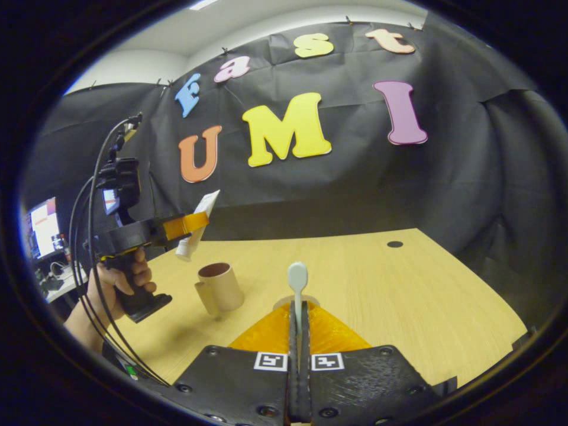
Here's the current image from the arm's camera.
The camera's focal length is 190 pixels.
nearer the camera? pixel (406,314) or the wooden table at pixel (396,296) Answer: pixel (406,314)
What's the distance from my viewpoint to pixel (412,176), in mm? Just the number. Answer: 540
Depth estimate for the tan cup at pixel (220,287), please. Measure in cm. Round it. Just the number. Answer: 31
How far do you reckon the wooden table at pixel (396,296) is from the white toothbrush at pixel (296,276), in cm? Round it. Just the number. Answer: 27
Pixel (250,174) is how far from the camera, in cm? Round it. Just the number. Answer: 77
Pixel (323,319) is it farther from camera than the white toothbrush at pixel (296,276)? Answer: no
